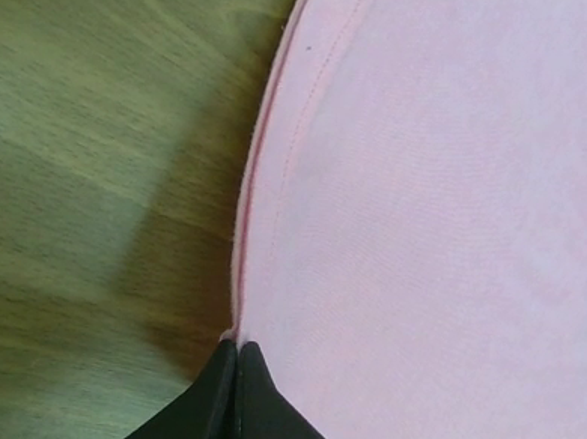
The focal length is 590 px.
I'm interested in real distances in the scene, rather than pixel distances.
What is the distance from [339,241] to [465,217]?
6.5 centimetres

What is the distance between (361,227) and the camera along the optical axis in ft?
0.72

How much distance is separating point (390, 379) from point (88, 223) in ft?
0.44

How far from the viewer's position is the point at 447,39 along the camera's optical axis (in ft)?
0.77

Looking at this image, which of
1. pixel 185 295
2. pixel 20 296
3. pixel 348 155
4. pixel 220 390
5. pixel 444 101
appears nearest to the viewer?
pixel 220 390

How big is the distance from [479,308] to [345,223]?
0.277 ft

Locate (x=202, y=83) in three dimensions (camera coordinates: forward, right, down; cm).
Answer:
(18.3, -2.8, -4.1)

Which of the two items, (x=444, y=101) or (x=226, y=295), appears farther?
(x=444, y=101)

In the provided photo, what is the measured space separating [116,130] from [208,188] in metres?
0.03

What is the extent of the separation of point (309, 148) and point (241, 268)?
5.0 centimetres

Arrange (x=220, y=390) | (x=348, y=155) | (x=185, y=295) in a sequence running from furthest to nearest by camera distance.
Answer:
(x=348, y=155) → (x=185, y=295) → (x=220, y=390)

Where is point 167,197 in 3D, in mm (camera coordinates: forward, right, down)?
(178, -38, -6)

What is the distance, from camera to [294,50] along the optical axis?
7.63 inches

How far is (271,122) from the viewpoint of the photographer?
0.19 meters

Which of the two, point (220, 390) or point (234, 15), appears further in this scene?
point (234, 15)

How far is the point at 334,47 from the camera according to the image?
0.674 ft

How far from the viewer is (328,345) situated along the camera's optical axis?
0.699 ft

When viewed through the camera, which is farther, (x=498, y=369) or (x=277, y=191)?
(x=498, y=369)

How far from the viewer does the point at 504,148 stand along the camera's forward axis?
0.848ft

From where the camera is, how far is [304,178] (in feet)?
0.67

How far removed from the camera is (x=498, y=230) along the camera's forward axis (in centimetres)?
26.0

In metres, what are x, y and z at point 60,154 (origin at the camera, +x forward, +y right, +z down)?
(0.161, -0.064, -0.018)

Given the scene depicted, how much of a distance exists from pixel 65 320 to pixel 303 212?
0.09 meters
